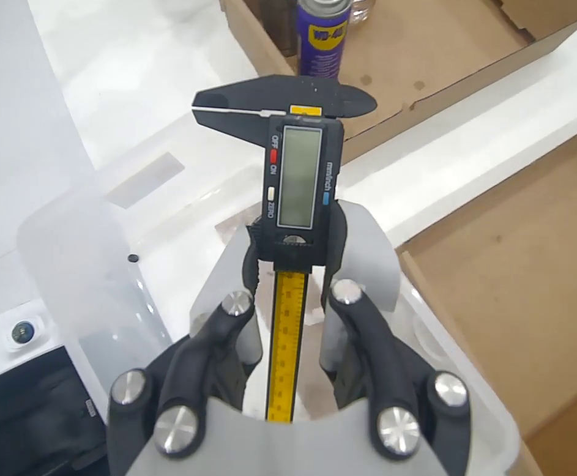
Operator: Now find how far point (442, 184) is from the blue spray can at (322, 26).
A: 7 in
B: 4 in
C: 2 in
D: 14 in
Robot: A
Operator: Now find how far point (481, 181) is from the black digital caliper at (300, 179).
A: 19 in
B: 10 in
Robot: B
Operator: Now find how far point (504, 125) is from point (538, 390).
A: 53 in
B: 18 in
C: 31 in
D: 10 in
Robot: D
Operator: Now find how far point (227, 35) is from point (224, 113).
A: 2 in
B: 6 in
C: 10 in
D: 4 in
Robot: C
Operator: From where this photo was taken, how far away is the blue spray can at (322, 26)?
A: 3 in
B: 4 in
C: 6 in
D: 9 in
Robot: D
Operator: Which one is farther, camera-wise: the black digital caliper at (300, 179) or point (504, 125)?
A: the black digital caliper at (300, 179)
B: point (504, 125)
Robot: B
